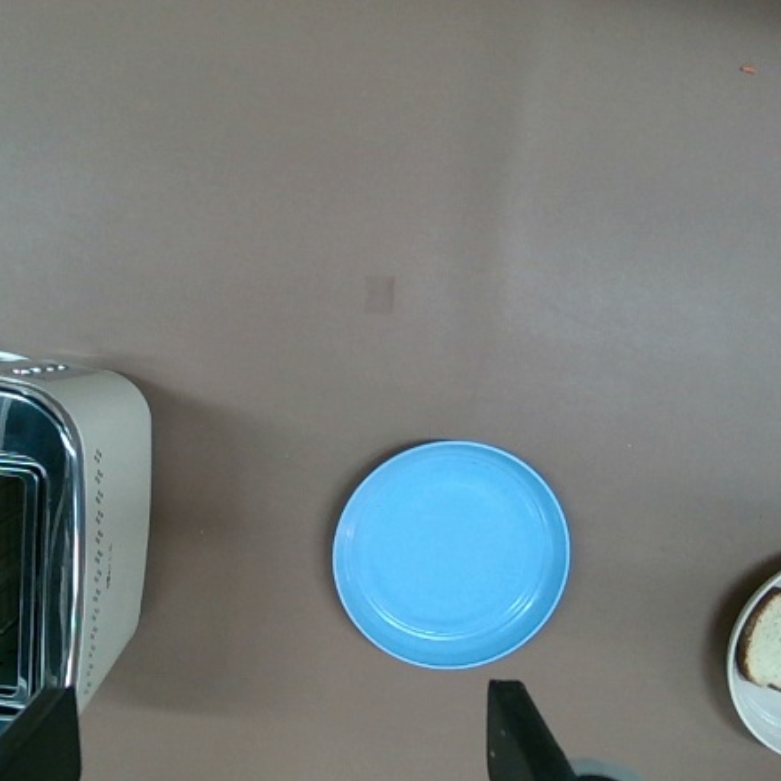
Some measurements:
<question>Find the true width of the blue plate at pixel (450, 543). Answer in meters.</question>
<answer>0.199 m.</answer>
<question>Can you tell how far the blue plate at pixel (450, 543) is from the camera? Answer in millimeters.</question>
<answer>593 mm.</answer>
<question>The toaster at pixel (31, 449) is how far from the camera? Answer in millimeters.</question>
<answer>400 mm.</answer>
